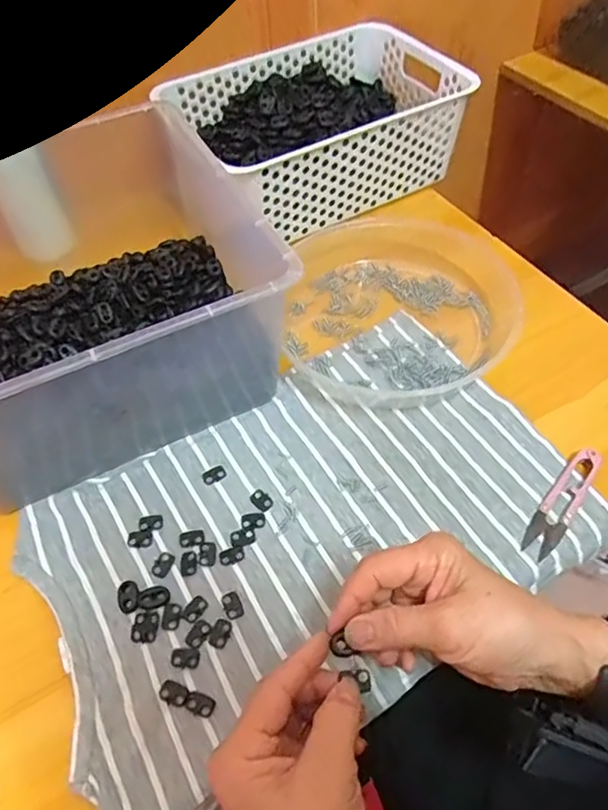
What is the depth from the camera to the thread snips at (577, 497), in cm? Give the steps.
Edge pixels: (599, 455), (537, 563)
Real size across the view ~ 9.3 cm
Apparent size = sqrt((599 - 537)**2 + (563 - 455)**2) = 125 px
Focal length ~ 580 px
Distance from the camera = focal length * real size / apparent size = 580 * 9.3 / 125 = 43.2 cm
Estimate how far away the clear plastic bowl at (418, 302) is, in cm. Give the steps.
Edge pixels: (285, 318), (523, 318)
Real size across the view ~ 22.5 cm
Apparent size = 523 - 285 = 238 px
Distance from the camera = focal length * real size / apparent size = 580 * 22.5 / 238 = 54.8 cm
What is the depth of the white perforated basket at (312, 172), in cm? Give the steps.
Edge pixels: (151, 97), (479, 77)
Real size across the view ~ 37.4 cm
Apparent size = sqrt((479 - 151)**2 + (97 - 77)**2) = 329 px
Distance from the camera = focal length * real size / apparent size = 580 * 37.4 / 329 = 65.9 cm
